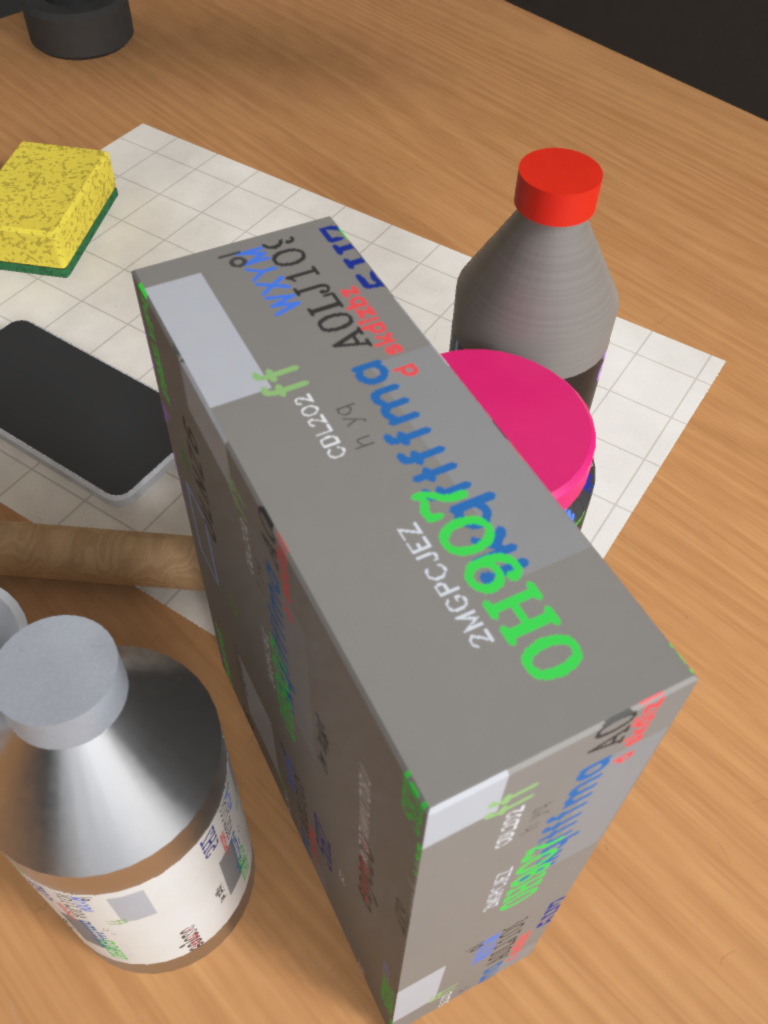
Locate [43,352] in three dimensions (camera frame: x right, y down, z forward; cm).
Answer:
(-18.8, -8.8, 51.0)

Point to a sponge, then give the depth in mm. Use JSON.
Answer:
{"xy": [52, 206], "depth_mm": 554}

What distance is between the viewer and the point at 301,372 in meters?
0.215

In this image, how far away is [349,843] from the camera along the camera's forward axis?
244 mm

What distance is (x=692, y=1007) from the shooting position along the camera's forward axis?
1.064ft

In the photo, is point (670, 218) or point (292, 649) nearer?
point (292, 649)

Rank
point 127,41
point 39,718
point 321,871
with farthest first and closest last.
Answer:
point 127,41 > point 321,871 > point 39,718

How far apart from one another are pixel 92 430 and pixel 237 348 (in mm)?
280

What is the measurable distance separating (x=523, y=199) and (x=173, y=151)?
40.5 centimetres

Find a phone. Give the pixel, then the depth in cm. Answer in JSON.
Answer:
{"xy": [81, 415], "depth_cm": 48.1}

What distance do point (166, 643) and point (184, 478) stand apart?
142 millimetres

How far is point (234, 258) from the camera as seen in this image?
0.241 m

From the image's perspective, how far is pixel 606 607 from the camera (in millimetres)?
177

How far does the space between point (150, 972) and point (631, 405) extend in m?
0.359

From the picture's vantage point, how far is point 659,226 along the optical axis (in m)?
0.611

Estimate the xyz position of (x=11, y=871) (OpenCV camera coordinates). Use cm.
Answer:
(-14.0, 13.5, 34.7)

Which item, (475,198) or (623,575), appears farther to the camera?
(475,198)

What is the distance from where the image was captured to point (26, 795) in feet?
0.768

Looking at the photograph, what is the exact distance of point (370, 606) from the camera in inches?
6.93
